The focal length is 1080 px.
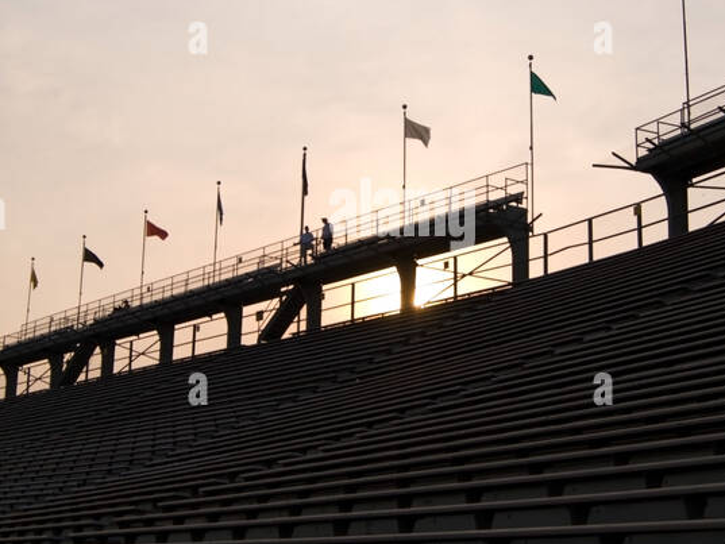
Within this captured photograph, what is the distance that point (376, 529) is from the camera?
7023mm

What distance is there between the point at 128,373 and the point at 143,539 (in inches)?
596

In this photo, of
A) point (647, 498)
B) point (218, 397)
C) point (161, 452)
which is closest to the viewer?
point (647, 498)

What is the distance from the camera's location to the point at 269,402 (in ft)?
47.9

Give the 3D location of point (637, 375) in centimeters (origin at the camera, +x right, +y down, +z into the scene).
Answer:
(210, 79, 815)

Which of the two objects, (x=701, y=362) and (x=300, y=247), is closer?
(x=701, y=362)

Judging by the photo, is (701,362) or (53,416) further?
(53,416)

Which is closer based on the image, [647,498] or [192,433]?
[647,498]

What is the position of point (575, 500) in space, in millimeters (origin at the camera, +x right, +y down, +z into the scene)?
(1076, 1150, 5386)

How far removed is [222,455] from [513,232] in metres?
8.58

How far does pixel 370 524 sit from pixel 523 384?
2884 millimetres

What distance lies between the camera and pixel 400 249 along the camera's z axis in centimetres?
2024

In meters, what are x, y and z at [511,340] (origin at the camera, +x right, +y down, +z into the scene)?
(1.67, 0.78, 12.03)

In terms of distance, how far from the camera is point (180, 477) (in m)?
11.4

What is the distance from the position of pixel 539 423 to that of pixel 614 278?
5.55 meters

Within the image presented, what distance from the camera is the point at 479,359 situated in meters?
11.7

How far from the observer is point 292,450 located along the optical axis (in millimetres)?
10703

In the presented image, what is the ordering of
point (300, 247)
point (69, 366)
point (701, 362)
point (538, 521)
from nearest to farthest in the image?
point (538, 521)
point (701, 362)
point (300, 247)
point (69, 366)

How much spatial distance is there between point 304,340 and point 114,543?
31.9 ft

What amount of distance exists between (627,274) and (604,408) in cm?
560

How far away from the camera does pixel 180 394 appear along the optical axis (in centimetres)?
1887

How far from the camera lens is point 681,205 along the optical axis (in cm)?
1719

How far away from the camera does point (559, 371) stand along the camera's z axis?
9.53 meters
